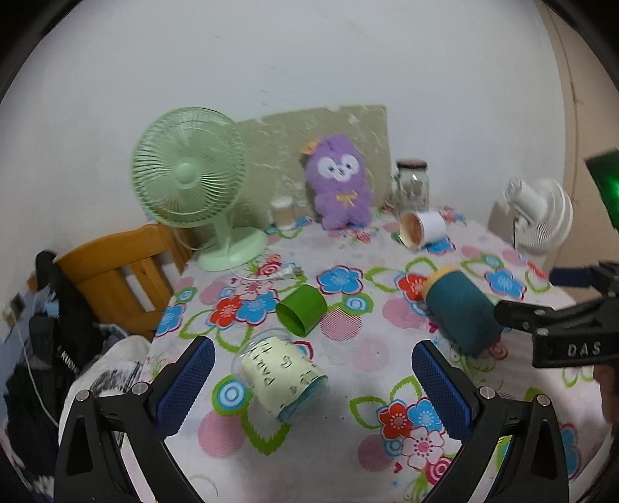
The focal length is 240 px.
Prompt: Which is closer: the surface at x=347, y=103, the surface at x=135, y=275?
Response: surface at x=347, y=103

Prompt: I need the actual distance from the purple plush toy at x=341, y=182 to the surface at x=292, y=150, not the on-screen one. In m, please. Leave out the unit.
Response: 0.153

Prompt: What's the range from the camera to the surface at x=500, y=227 in m? Leave out the unit.
Response: 0.734

Prompt: Of the flowered tablecloth at x=348, y=348 and the surface at x=405, y=177, which sits deeper in the scene?
Response: surface at x=405, y=177

